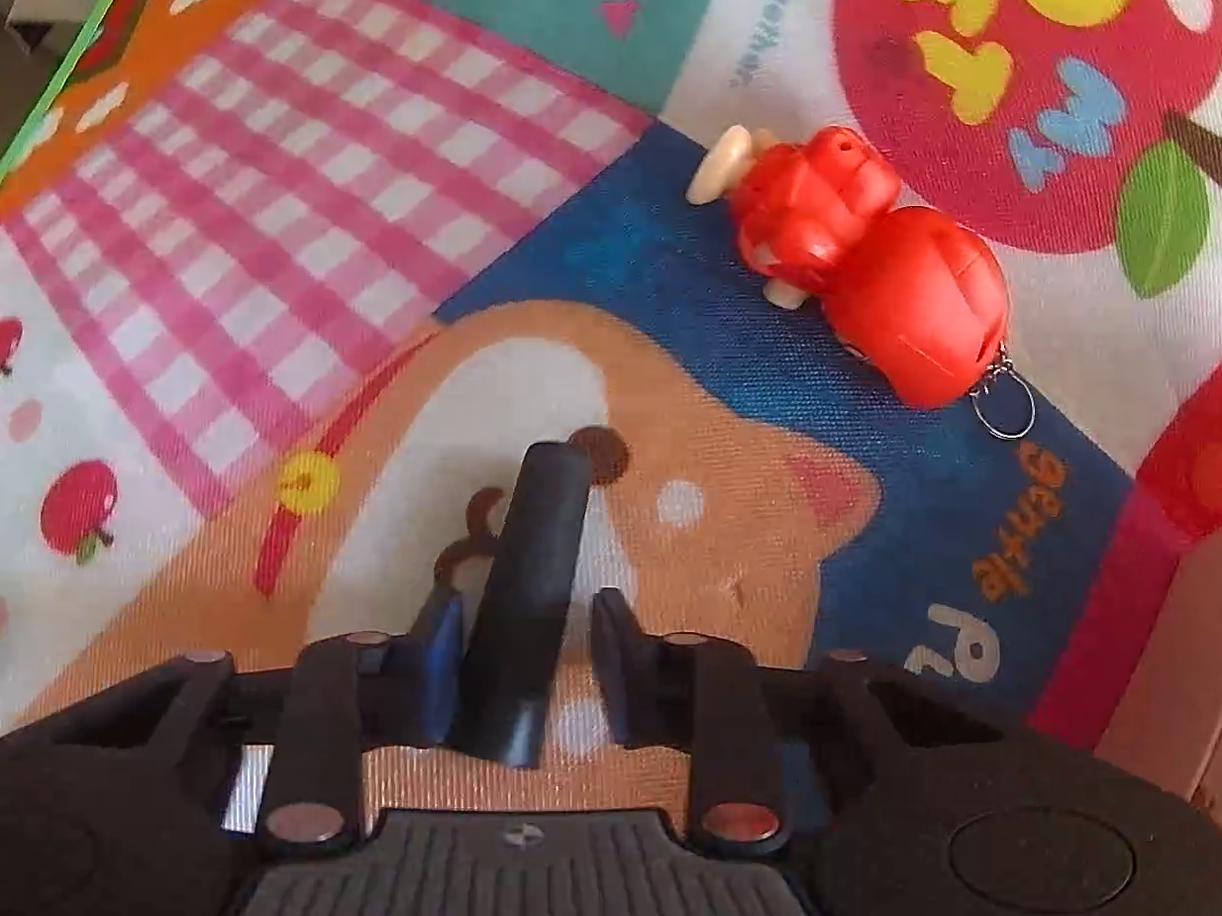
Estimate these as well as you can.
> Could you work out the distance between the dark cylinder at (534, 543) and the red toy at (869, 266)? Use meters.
It's about 0.107 meters.
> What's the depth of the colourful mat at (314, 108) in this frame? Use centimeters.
I'd say 25.9 centimeters.
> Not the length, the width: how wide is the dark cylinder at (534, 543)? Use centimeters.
That'd be about 1.7 centimeters.
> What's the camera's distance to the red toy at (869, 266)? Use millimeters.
Depth: 167 millimeters.
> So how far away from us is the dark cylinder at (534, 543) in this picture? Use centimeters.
The camera is 14.9 centimeters from the dark cylinder at (534, 543).
